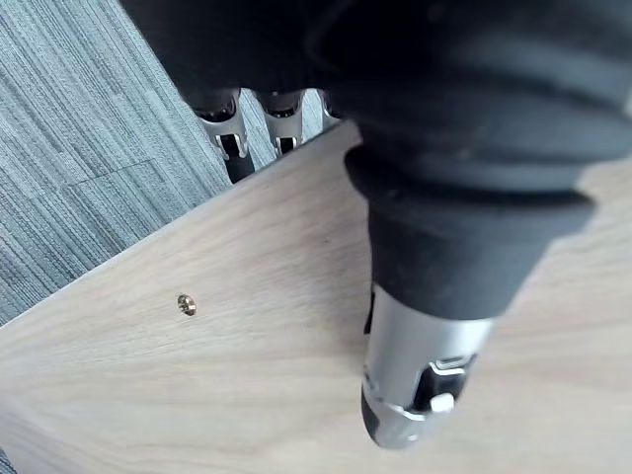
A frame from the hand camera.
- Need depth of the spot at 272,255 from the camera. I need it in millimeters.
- 110 millimeters
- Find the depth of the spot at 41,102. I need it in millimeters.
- 652 millimeters
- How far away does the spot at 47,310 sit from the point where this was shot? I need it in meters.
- 0.180 meters
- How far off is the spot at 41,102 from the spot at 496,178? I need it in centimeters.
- 93.9 centimeters
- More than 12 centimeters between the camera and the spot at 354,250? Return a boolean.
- false
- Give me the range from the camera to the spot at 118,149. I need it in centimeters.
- 76.3 centimeters
